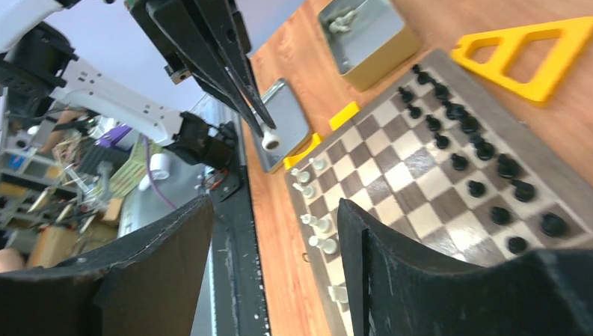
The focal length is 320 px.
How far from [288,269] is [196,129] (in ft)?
1.071

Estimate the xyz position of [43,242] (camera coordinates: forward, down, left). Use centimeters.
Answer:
(298.0, 71.7, 242.3)

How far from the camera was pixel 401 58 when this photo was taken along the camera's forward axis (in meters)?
0.471

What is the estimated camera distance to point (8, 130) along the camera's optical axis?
75.8cm

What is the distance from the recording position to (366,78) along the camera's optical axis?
0.490m

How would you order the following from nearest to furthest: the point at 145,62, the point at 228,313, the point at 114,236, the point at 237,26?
the point at 237,26
the point at 228,313
the point at 145,62
the point at 114,236

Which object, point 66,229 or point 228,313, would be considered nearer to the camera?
point 228,313

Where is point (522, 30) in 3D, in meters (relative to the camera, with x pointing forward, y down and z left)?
(0.360, -0.153, -0.251)

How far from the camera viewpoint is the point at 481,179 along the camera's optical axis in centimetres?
32.3

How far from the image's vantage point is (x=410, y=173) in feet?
1.238

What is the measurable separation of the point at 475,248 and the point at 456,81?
0.634 feet

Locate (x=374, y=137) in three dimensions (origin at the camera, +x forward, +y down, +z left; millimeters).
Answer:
(432, -41, -103)

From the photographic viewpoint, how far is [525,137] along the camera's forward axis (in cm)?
31.0

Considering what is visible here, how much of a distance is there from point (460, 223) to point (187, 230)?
0.958ft

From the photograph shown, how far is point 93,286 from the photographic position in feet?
0.189

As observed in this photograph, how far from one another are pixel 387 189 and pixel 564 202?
16.4cm

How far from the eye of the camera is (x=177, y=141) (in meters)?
0.595

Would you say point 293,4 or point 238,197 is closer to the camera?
point 238,197

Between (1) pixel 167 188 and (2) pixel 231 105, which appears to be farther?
(1) pixel 167 188

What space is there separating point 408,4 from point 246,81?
1.288 ft

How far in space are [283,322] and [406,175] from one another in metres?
0.265

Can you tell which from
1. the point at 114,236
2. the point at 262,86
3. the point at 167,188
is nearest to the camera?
the point at 262,86

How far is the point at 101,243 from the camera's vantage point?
9.441 feet
